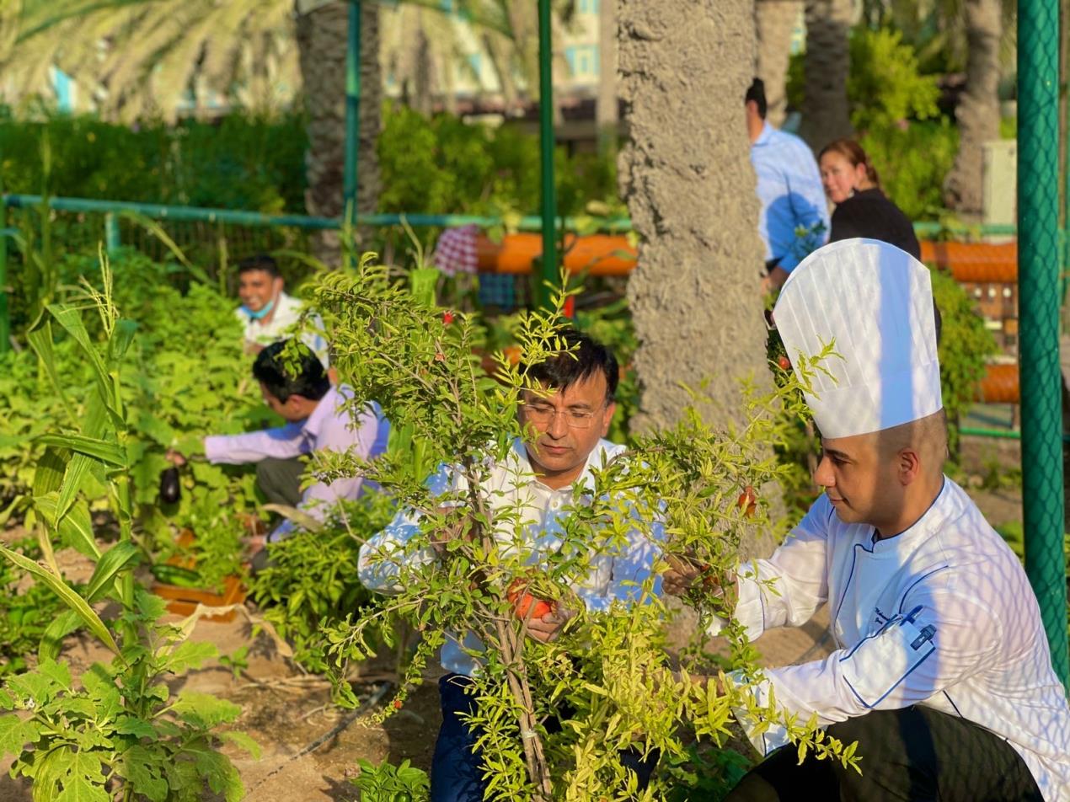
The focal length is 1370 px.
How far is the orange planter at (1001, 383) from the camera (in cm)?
726.6
